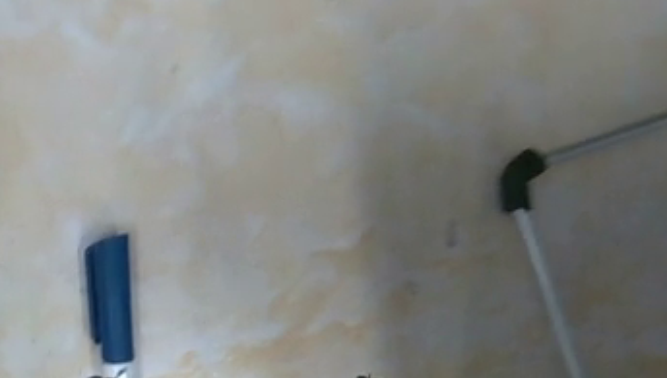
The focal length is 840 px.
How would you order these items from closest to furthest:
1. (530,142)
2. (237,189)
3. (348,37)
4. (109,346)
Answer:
(109,346) < (237,189) < (348,37) < (530,142)

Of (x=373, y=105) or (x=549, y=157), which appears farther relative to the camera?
(x=549, y=157)

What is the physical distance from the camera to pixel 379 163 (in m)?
0.31

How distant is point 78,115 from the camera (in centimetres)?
27.4

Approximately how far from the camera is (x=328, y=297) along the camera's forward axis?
0.988 feet

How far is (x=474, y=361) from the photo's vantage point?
0.32m

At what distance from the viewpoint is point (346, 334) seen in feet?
0.99

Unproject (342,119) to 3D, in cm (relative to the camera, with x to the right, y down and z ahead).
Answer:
(0.2, -2.4, 30.9)

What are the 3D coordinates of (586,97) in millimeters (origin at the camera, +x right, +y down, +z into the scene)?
(98, -35, 349)

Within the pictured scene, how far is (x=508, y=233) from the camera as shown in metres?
0.33

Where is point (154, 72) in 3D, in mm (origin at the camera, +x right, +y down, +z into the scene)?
(-61, -39, 284)

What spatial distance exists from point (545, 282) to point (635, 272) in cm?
4.2

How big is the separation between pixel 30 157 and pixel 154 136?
42mm

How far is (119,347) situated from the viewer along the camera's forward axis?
0.27m

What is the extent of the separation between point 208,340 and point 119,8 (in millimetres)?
116

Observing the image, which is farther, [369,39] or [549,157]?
[549,157]

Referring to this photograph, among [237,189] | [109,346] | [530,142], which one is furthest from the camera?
[530,142]

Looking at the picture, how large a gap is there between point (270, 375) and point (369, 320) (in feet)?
0.14

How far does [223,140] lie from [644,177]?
17.5cm

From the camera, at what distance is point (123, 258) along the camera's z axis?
27.1 centimetres

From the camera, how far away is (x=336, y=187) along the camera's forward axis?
0.31m

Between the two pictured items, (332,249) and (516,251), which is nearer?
(332,249)

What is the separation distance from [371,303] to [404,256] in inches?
0.85
